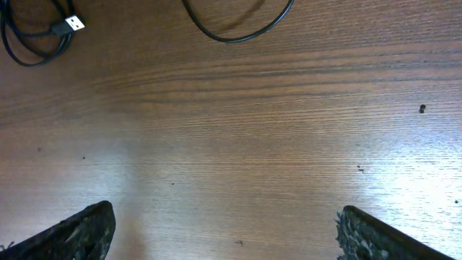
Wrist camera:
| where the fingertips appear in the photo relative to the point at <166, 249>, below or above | above |
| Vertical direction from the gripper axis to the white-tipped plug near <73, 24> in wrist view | up |
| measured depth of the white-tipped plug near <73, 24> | 0.22 meters |
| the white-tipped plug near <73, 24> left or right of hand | left |
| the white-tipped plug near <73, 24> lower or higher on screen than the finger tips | higher |
